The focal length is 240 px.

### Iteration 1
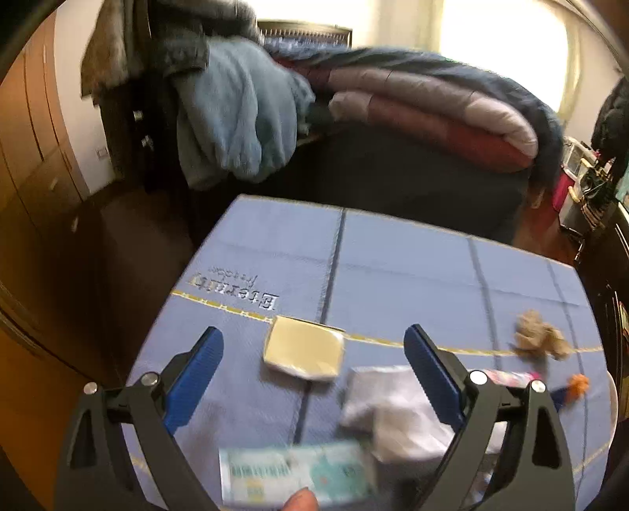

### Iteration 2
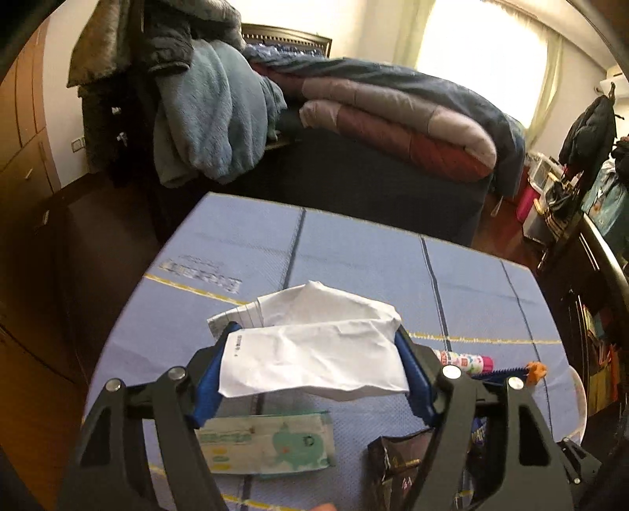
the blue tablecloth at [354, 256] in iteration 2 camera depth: 26.5cm
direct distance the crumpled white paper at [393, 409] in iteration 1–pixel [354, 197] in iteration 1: 66.7cm
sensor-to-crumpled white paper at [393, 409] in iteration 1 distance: 10.9cm
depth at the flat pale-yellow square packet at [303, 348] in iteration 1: 15.3cm
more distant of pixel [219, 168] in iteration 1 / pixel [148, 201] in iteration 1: pixel [148, 201] in iteration 1
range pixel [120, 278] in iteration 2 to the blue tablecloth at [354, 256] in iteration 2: 103.9cm
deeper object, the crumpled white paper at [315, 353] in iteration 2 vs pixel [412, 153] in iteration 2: pixel [412, 153] in iteration 2
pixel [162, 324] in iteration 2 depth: 17.0cm
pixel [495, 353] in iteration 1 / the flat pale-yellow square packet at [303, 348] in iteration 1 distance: 17.4cm
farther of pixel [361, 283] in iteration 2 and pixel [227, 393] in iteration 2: pixel [361, 283] in iteration 2
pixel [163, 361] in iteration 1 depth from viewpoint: 15.4cm
